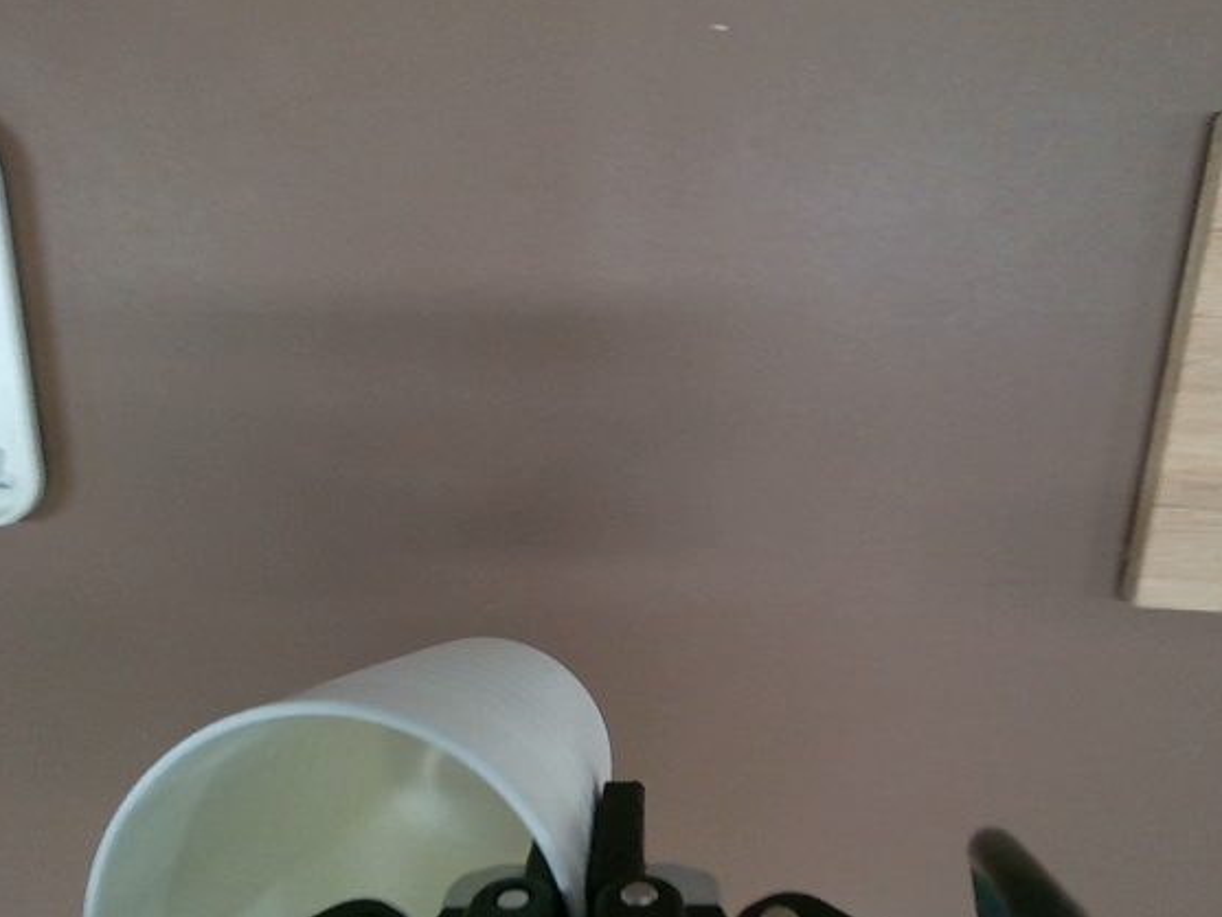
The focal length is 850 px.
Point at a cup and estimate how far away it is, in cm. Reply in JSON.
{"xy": [413, 775], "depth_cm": 20.4}
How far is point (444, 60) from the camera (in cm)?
39.9
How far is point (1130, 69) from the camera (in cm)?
37.9
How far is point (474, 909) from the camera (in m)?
0.116
